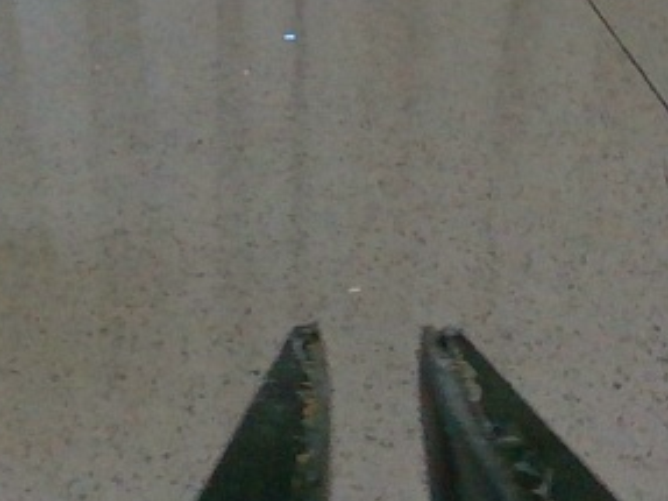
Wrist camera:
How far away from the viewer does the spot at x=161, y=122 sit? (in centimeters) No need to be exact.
46cm
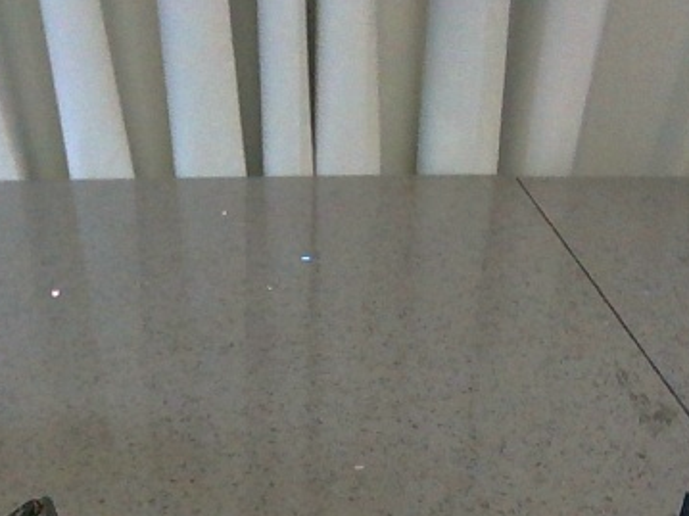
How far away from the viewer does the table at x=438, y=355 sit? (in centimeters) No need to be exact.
43cm
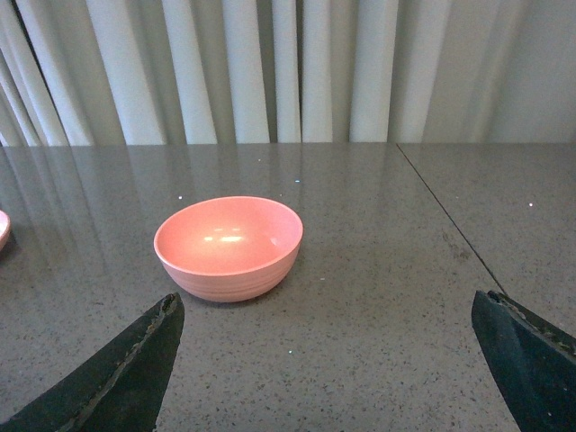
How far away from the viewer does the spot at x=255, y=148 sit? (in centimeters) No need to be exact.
68cm
